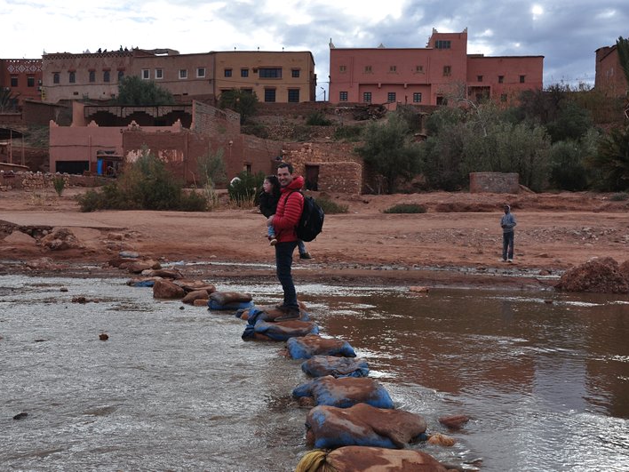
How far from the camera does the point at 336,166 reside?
1330 inches

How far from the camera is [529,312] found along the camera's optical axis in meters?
9.64

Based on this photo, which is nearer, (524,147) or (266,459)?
(266,459)

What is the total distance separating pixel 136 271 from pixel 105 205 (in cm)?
1191

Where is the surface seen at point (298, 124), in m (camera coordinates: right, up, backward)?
(-1.48, 9.98, -63.43)

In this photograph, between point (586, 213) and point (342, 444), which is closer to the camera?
point (342, 444)

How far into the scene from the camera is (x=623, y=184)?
1095 inches

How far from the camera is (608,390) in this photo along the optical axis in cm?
542

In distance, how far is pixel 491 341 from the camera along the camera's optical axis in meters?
7.41

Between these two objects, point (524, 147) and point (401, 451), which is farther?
point (524, 147)

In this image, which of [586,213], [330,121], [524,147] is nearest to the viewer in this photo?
[586,213]

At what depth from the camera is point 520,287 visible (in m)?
12.8

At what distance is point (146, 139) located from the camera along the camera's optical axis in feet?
117

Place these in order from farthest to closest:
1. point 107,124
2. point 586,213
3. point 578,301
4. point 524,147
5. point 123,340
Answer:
point 107,124, point 524,147, point 586,213, point 578,301, point 123,340

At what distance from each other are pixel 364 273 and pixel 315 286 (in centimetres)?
227

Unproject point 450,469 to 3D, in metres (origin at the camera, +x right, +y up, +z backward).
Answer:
(0.71, -1.22, -3.68)

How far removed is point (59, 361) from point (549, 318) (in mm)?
6052

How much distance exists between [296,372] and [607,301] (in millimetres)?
7096

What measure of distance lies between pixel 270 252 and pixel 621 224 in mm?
10293

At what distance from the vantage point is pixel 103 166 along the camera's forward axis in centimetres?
4237

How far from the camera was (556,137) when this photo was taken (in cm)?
4877

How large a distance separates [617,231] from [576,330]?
42.3ft

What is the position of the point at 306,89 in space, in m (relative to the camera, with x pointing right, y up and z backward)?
(-0.77, 14.92, -71.87)
